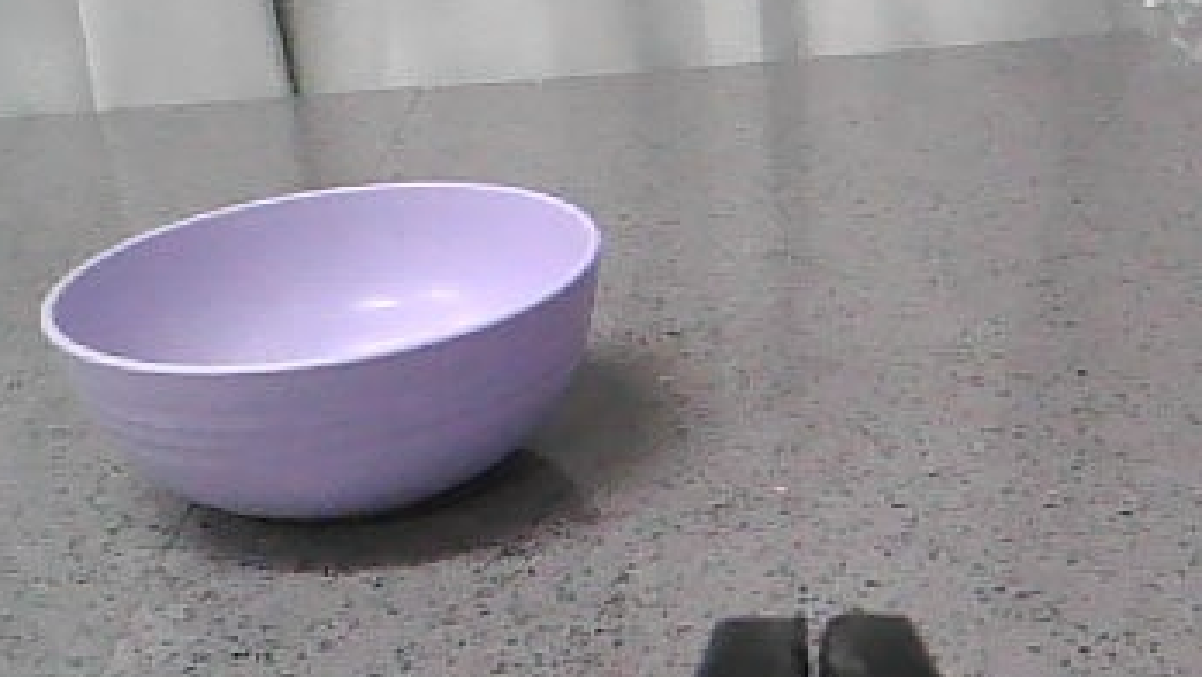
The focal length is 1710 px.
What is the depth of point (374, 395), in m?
0.375
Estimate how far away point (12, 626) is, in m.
0.387
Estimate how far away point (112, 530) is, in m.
0.429
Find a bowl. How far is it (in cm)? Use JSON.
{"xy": [347, 302], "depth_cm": 48.3}
